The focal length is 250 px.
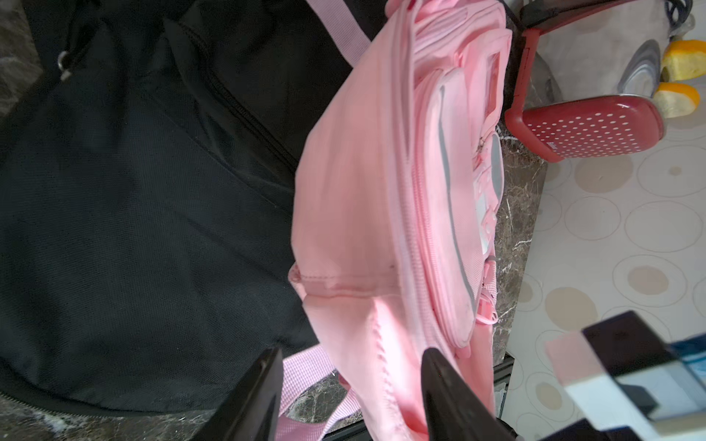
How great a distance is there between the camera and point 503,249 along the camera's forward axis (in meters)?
0.60

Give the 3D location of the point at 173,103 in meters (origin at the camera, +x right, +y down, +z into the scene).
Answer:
(-0.125, -0.077, 0.174)

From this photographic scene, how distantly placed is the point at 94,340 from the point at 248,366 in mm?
106

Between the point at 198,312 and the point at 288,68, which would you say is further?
the point at 288,68

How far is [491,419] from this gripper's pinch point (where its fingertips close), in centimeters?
4.9

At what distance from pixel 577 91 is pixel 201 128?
0.56m

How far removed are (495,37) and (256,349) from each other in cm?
35.1

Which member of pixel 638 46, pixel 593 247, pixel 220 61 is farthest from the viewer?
pixel 593 247

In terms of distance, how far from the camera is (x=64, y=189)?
0.14m

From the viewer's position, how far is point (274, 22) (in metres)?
0.20

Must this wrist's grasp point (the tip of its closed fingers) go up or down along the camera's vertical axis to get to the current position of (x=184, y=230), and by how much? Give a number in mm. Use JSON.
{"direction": "up", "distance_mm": 42}

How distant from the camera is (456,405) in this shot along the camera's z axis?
6.6cm

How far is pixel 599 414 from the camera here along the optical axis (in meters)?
0.12

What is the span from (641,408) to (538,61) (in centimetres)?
55.0

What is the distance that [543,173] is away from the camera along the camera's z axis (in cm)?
66.1

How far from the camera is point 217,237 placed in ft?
0.66

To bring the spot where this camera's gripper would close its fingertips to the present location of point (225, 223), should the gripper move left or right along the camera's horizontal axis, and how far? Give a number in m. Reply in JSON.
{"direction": "left", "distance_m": 0.103}

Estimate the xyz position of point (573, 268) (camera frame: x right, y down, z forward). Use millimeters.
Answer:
(589, 123, 653)

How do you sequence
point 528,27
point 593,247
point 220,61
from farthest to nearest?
point 593,247, point 528,27, point 220,61

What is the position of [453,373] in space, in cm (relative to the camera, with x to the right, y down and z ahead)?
(3.2, 4.5, 7.7)

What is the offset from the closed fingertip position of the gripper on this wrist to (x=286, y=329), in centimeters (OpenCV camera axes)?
(-6.4, 5.2, 14.9)

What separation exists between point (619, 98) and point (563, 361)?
460 mm

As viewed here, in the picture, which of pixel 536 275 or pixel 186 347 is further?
pixel 536 275

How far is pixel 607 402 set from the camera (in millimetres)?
114

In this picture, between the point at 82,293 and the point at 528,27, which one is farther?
the point at 528,27

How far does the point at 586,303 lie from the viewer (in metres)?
0.62

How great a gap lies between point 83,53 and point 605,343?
1.045 ft
